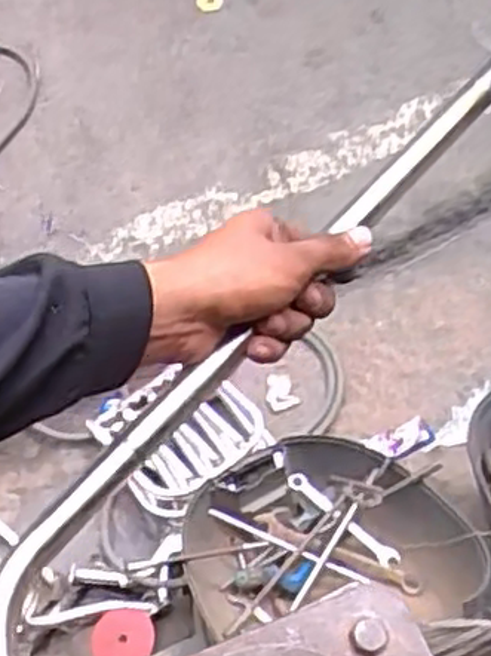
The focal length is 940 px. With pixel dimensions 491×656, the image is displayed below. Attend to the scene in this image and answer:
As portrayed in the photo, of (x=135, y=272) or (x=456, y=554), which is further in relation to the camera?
(x=456, y=554)

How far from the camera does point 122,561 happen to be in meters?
1.536

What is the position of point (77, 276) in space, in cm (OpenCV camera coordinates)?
(-8.4, -2.6, 46.9)

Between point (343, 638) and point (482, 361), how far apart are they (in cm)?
129.3

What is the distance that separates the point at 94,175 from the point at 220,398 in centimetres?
50.2

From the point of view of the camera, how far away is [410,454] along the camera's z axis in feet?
5.481

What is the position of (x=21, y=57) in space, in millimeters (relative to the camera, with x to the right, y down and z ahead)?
(-467, -562, 1955)

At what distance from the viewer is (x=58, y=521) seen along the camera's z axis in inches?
18.76

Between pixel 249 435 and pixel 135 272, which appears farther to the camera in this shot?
pixel 249 435

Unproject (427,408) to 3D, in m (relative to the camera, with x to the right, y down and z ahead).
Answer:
(0.327, 0.148, 1.732)

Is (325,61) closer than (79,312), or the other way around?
(79,312)

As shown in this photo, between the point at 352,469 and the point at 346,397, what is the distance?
0.965ft

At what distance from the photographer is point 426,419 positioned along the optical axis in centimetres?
170.8

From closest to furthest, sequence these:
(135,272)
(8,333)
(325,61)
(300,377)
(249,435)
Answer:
(8,333)
(135,272)
(249,435)
(300,377)
(325,61)

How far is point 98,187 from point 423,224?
63.0 centimetres

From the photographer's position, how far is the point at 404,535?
1418 mm

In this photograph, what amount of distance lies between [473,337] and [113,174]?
0.738 metres

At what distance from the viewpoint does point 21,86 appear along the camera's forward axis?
6.279 ft

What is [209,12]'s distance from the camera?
2045 millimetres

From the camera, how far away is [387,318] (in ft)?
5.948

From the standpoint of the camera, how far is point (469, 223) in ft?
6.222

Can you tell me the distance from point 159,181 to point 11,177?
0.968ft

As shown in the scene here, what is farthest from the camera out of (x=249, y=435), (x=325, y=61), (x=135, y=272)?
(x=325, y=61)
